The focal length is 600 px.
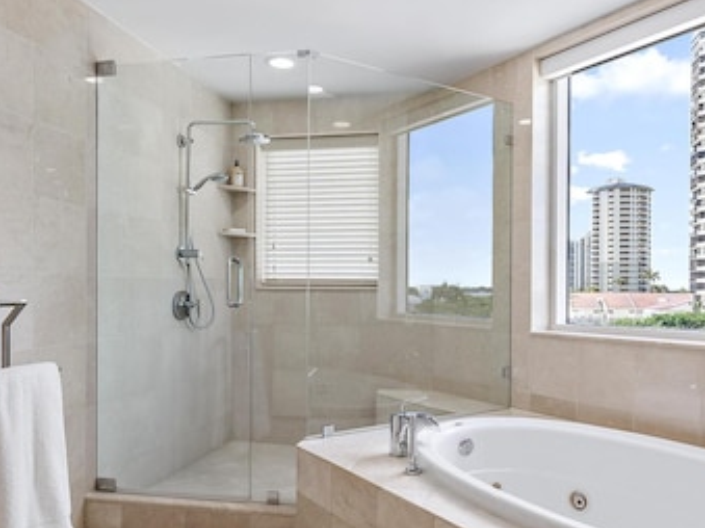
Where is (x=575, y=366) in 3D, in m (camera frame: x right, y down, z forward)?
(1.02, 0.47, 2.64)

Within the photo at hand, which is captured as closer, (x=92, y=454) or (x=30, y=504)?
(x=30, y=504)

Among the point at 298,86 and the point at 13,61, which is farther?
the point at 298,86

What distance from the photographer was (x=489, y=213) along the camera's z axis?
119 inches

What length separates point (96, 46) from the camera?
8.90ft

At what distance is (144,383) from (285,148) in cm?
127

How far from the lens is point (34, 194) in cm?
235

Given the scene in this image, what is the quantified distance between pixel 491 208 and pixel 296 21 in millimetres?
1282

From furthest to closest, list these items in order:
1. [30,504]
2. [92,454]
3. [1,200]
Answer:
[92,454] > [1,200] > [30,504]

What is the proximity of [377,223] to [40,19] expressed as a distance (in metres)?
1.57

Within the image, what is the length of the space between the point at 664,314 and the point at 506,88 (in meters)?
1.39

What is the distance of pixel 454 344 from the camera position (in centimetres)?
292

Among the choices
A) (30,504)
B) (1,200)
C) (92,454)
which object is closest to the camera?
(30,504)

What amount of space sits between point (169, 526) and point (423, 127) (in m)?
2.14

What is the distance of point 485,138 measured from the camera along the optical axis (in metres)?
3.01

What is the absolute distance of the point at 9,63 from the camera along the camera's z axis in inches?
88.4

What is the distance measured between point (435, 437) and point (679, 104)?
5.64 feet

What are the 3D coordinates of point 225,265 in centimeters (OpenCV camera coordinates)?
(-59, 1, 288)

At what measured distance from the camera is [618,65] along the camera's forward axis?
2.70 meters

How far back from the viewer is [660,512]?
200 centimetres

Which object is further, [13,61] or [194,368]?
[194,368]

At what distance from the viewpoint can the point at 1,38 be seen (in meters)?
2.21

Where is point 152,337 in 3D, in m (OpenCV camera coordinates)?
(-0.92, 0.35, 2.83)
